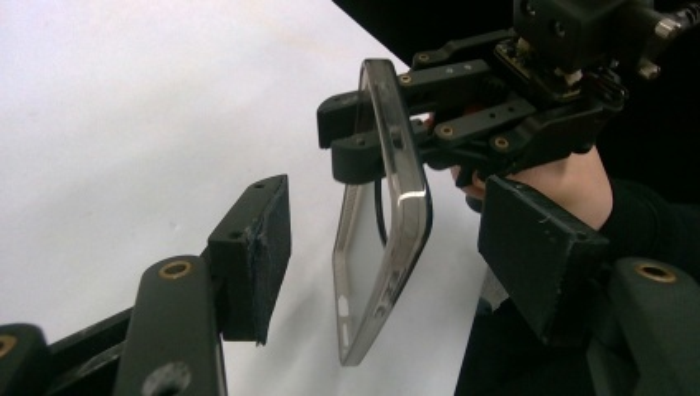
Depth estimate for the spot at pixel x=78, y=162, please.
24.1 cm.

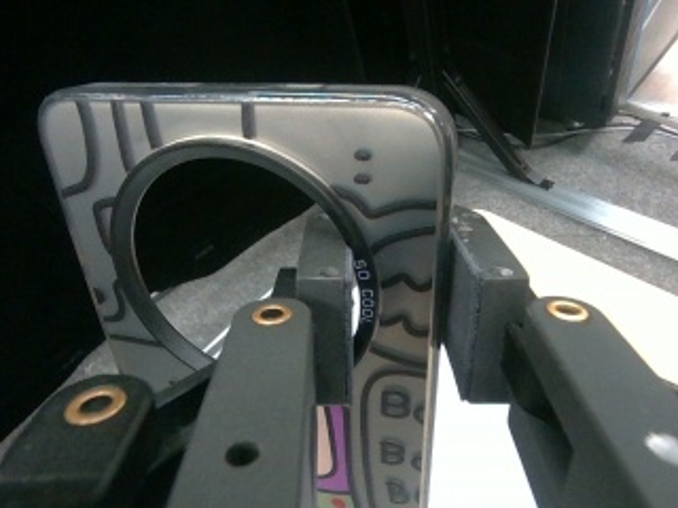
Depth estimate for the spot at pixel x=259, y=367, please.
6.3 cm.

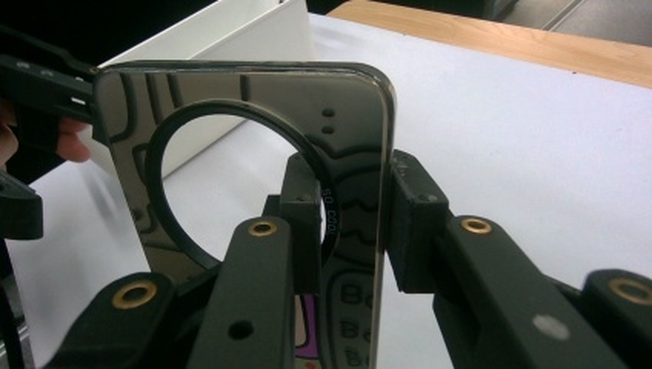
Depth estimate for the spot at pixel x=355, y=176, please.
9.1 cm.

